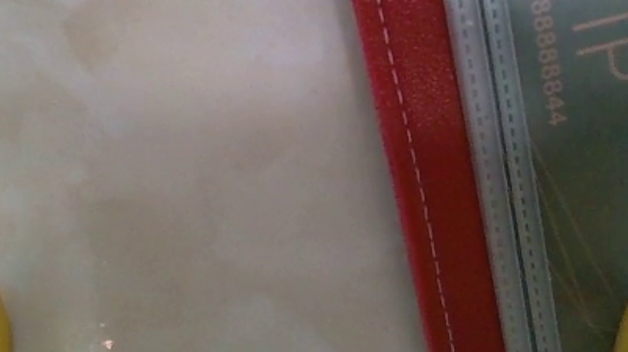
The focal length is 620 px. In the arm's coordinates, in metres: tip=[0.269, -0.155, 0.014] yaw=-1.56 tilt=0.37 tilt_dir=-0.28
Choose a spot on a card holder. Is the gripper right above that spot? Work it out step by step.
Card holder: at (422, 188)
Going straight down, the gripper lands at: (311, 309)
Error right in the image ≈ 0.016 m
Error up in the image ≈ 0.021 m
Image right, in the arm's axes = (cos(yaw), sin(yaw)) = (cos(-1.56), sin(-1.56)) = (0.011, -1.000)
Image up, in the arm's axes = (-sin(yaw), cos(yaw)) = (1.000, 0.011)
Move = error right · image right + error up · image up = 0.016 · (0.011, -1.000) + 0.021 · (1.000, 0.011) = (0.021, -0.016) m
Goal = tip + move = (0.269, -0.155) + (0.021, -0.016) = (0.290, -0.171) m
Distance to move = √(0.021² + (-0.016)²) = 0.026 m
Lined up (within 0.02 m)? 0.026 ≥ 0.02, so no
